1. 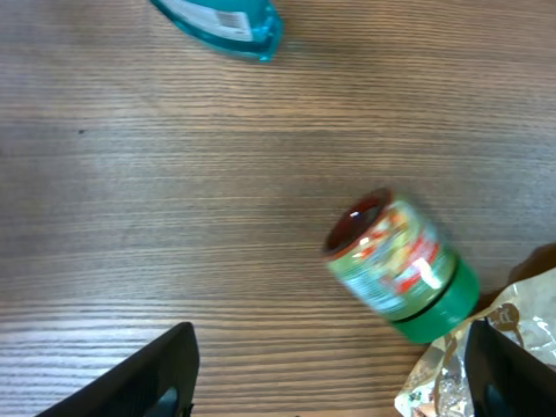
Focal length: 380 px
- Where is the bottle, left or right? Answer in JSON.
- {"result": "right"}
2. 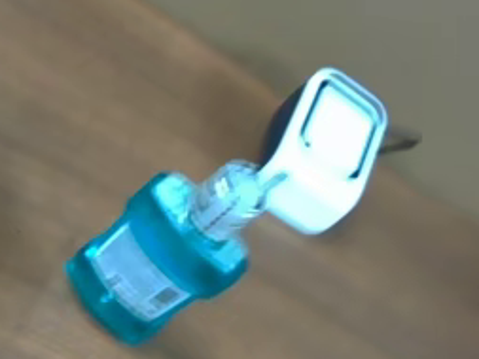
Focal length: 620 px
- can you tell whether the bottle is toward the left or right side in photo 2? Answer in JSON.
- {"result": "left"}
